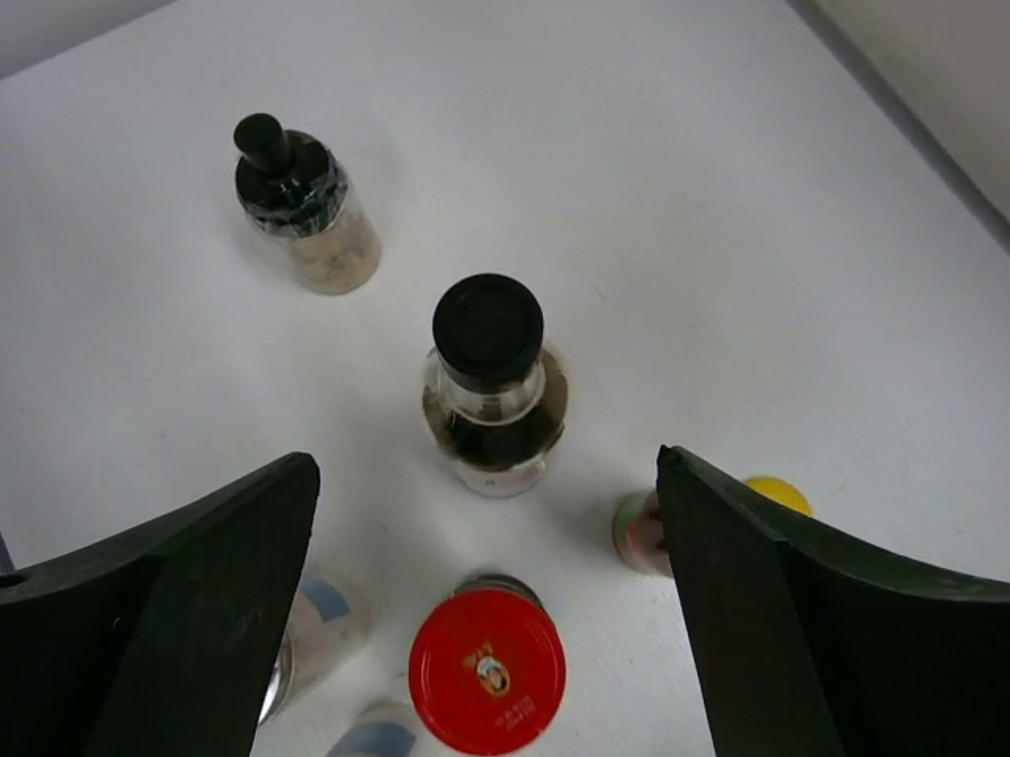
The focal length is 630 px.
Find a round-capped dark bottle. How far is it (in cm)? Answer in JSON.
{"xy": [496, 385], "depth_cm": 17.6}
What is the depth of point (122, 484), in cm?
40.6
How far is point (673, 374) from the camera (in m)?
0.42
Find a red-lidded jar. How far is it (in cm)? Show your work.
Location: (485, 655)
Edge pixels: (432, 611), (547, 726)
Span in pixels = sqrt((547 - 432)**2 + (726 - 611)**2) = 163 px
True span ~ 6.5 cm
Distance from the camera = focal length * true span / span in pixels = 630 * 6.5 / 163 = 25.1 cm
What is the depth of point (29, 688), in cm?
6.1
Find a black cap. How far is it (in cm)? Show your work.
Location: (490, 319)
Edge pixels: (471, 278), (508, 382)
Span in pixels = sqrt((508 - 471)**2 + (382 - 278)**2) = 110 px
True span ~ 3.1 cm
Distance from the camera = focal length * true span / span in pixels = 630 * 3.1 / 110 = 17.8 cm
